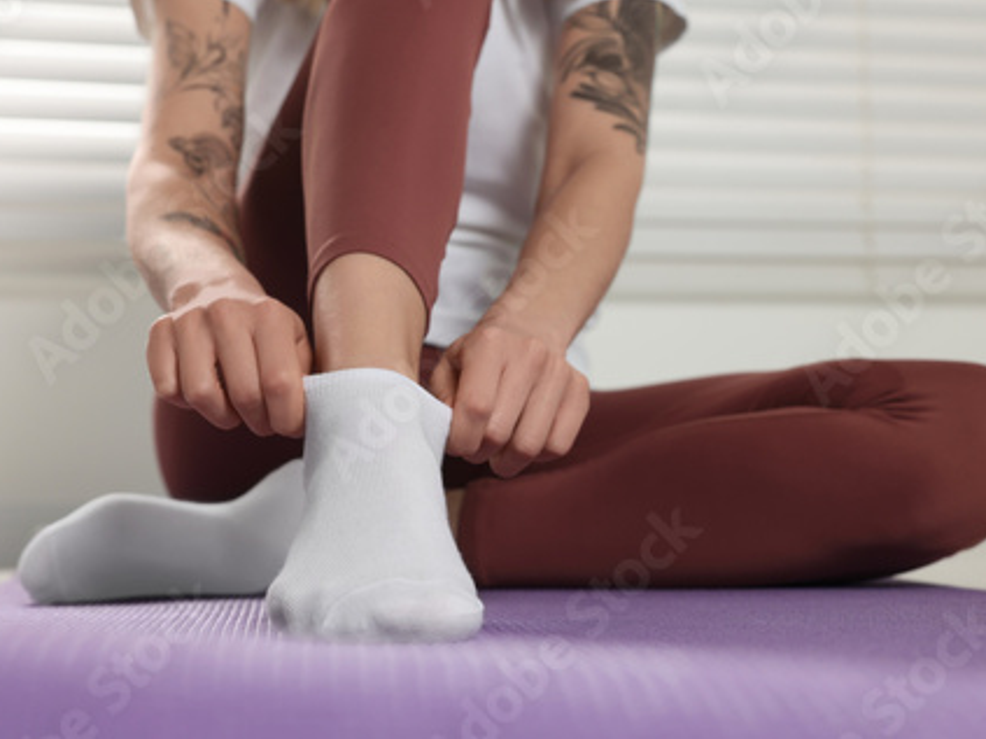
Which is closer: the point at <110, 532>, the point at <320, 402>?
point at <320, 402>
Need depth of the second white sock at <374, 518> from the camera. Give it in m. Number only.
1.159
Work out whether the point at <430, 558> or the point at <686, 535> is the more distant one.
point at <686, 535>
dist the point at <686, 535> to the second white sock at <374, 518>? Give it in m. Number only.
0.410
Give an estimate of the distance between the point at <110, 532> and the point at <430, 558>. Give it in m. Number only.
0.430
